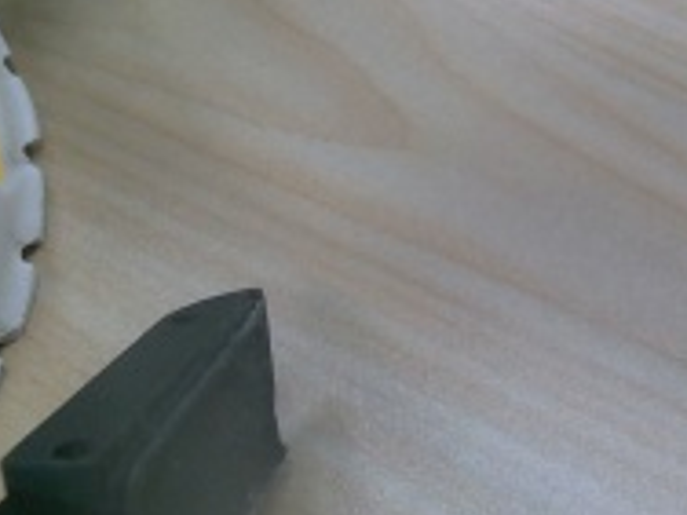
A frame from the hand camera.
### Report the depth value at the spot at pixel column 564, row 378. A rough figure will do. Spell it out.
one hundred three millimetres

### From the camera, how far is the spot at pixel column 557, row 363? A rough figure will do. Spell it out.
one hundred four millimetres

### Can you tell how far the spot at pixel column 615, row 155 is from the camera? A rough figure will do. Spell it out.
one hundred twenty millimetres

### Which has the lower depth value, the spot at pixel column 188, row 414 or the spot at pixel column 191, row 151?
the spot at pixel column 188, row 414

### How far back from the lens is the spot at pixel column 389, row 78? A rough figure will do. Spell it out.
one hundred thirty-six millimetres

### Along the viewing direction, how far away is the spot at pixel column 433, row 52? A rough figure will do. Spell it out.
one hundred thirty-eight millimetres

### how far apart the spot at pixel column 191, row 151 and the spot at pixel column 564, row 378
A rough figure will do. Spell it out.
seventy millimetres

